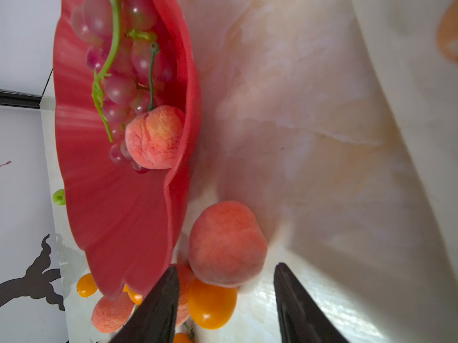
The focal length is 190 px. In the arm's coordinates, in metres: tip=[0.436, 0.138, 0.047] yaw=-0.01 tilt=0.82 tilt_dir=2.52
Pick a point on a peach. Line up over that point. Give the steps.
Peach: at (227, 242)
Where the gripper would land: (224, 274)
Error right in the picture ≈ 0.002 m
Error up in the picture ≈ 0.016 m
Picture right, in the arm's axes = (cos(yaw), sin(yaw)) = (cos(-0.01), sin(-0.01)) = (1.000, -0.010)
Picture up, in the arm's axes = (-sin(yaw), cos(yaw)) = (0.010, 1.000)
Move = error right × picture right + error up × picture up = 0.002 × (1.000, -0.010) + 0.016 × (0.010, 1.000) = (0.002, 0.016) m
New position = tip + move = (0.436, 0.138) + (0.002, 0.016) = (0.438, 0.154) m
Length of the move = √(0.002² + 0.016²) = 0.016 m
Lined up to begin with (within 0.02 m)? 0.016 < 0.02, so yes
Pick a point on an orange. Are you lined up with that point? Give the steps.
Orange: at (210, 301)
Where the gripper would land: (224, 274)
Error right in the picture ≈ -0.018 m
Error up in the picture ≈ -0.025 m
Picture right, in the arm's axes = (cos(yaw), sin(yaw)) = (cos(-0.01), sin(-0.01)) = (1.000, -0.010)
Picture up, in the arm's axes = (-sin(yaw), cos(yaw)) = (0.010, 1.000)
Move = error right × picture right + error up × picture up = -0.018 × (1.000, -0.010) + (-0.025) × (0.010, 1.000) = (-0.018, -0.025) m
New position = tip + move = (0.436, 0.138) + (-0.018, -0.025) = (0.418, 0.113) m
Length of the move = √((-0.018)² + (-0.025)²) = 0.031 m
Lined up (within 0.02 m)? 0.031 ≥ 0.02, so no
